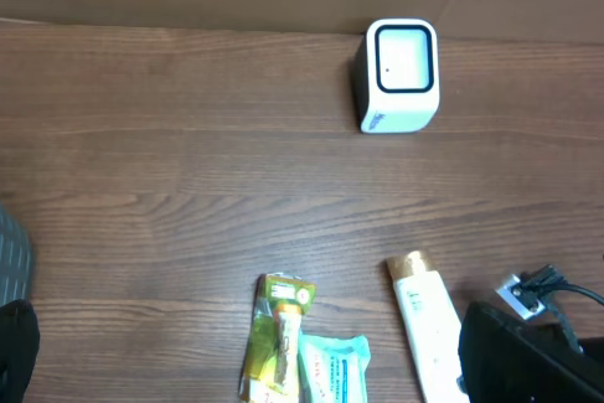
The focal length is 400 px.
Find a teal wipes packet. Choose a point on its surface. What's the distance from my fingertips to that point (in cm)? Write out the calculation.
Where the fingertips would meet: at (239, 323), depth ≈ 9.5 cm
Teal wipes packet: at (333, 358), depth ≈ 40.7 cm
Ahead = object depth - fingertip depth = 40.7 - 9.5 = 31.2 cm
Right of the fingertips ≈ 9.2 cm
Down from the fingertips ≈ 14.7 cm
Total distance = √(ahead² + right² + down²) = √(31.2² + 9.2² + 14.7²) = 35.7 cm
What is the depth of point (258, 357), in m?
0.407
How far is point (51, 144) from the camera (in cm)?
50.4
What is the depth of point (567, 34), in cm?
59.3
